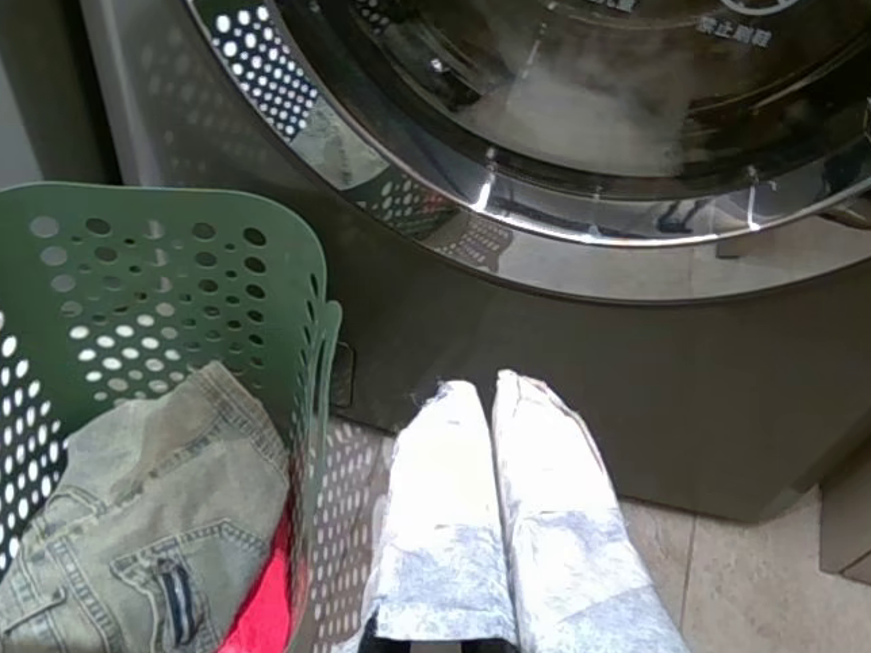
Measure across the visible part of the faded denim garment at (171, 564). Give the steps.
Physical span ≈ 17.6 cm
Edges: (48, 502), (242, 600)
Span in the image = √((242 − 48)² + (600 − 502)²) = 217 px
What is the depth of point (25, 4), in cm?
62.2
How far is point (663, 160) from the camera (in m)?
0.541
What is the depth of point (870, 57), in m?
0.464
